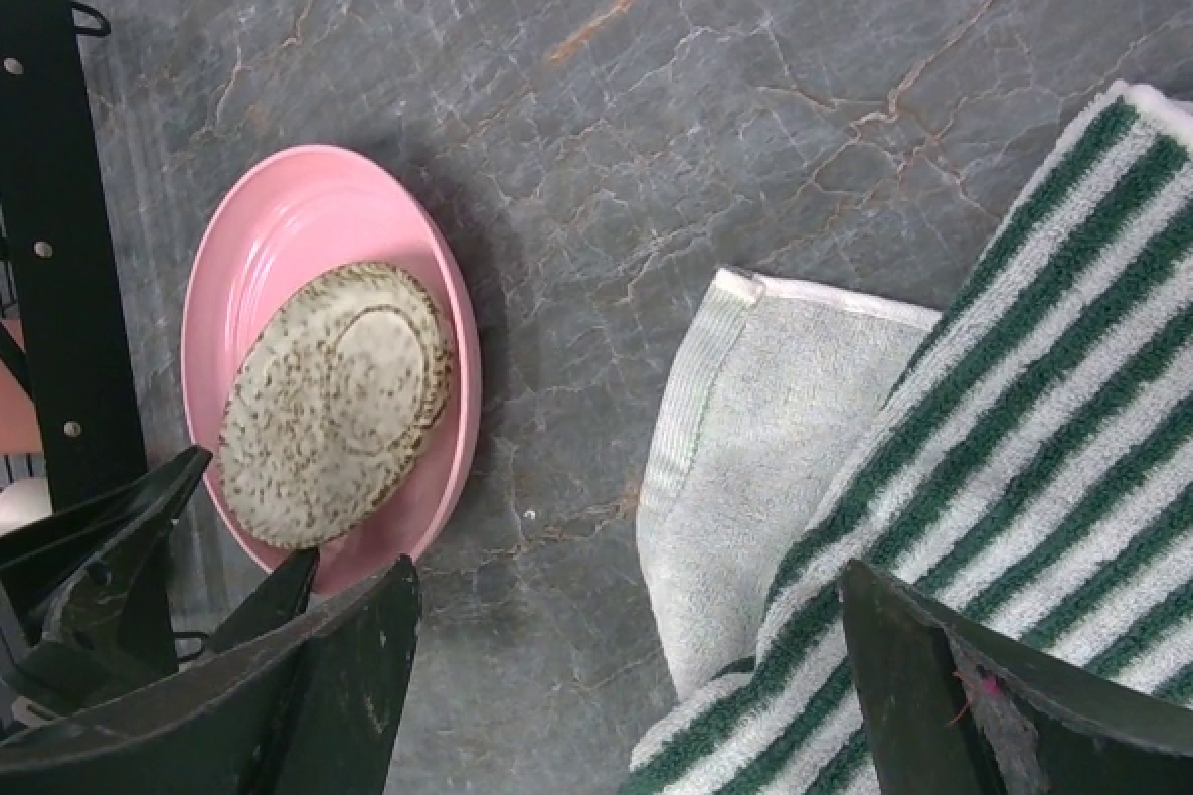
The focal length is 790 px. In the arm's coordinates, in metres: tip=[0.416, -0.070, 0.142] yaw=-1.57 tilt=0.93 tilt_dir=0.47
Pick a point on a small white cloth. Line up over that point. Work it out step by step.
Small white cloth: at (789, 363)
Where the gripper would land: (808, 521)
Offset right in the picture ≈ -0.011 m
Offset up in the picture ≈ 0.048 m
Picture right, in the arm's axes = (cos(yaw), sin(yaw)) = (cos(-1.57), sin(-1.57)) = (0.001, -1.000)
Picture up, in the arm's axes = (-sin(yaw), cos(yaw)) = (1.000, 0.001)
Move = offset right · picture right + offset up · picture up = -0.011 · (0.001, -1.000) + 0.048 · (1.000, 0.001) = (0.048, 0.011) m
Goal = tip + move = (0.416, -0.070) + (0.048, 0.011) = (0.464, -0.059) m
Distance to move = √(0.048² + 0.011²) = 0.049 m
Already lined up (within 0.02 m)? 0.049 ≥ 0.02, so no
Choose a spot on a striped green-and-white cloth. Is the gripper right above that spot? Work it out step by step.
Striped green-and-white cloth: at (1071, 471)
Where the gripper would land: (808, 521)
Offset right in the picture ≈ 0.070 m
Offset up in the picture ≈ 0.016 m
Picture right, in the arm's axes = (cos(yaw), sin(yaw)) = (cos(-1.57), sin(-1.57)) = (0.001, -1.000)
Picture up, in the arm's axes = (-sin(yaw), cos(yaw)) = (1.000, 0.001)
Move = offset right · picture right + offset up · picture up = 0.070 · (0.001, -1.000) + 0.016 · (1.000, 0.001) = (0.016, -0.070) m
Goal = tip + move = (0.416, -0.070) + (0.016, -0.070) = (0.432, -0.140) m
Distance to move = √(0.016² + (-0.070)²) = 0.072 m
Lined up (within 0.02 m)? 0.072 ≥ 0.02, so no
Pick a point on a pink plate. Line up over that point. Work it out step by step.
Pink plate: at (314, 210)
Where the gripper would land: (808, 521)
Offset right in the picture ≈ -0.238 m
Offset up in the picture ≈ 0.129 m
Picture right, in the arm's axes = (cos(yaw), sin(yaw)) = (cos(-1.57), sin(-1.57)) = (0.001, -1.000)
Picture up, in the arm's axes = (-sin(yaw), cos(yaw)) = (1.000, 0.001)
Move = offset right · picture right + offset up · picture up = -0.238 · (0.001, -1.000) + 0.129 · (1.000, 0.001) = (0.129, 0.238) m
Goal = tip + move = (0.416, -0.070) + (0.129, 0.238) = (0.545, 0.168) m
Distance to move = √(0.129² + 0.238²) = 0.271 m
Already lined up (within 0.02 m)? 0.271 ≥ 0.02, so no
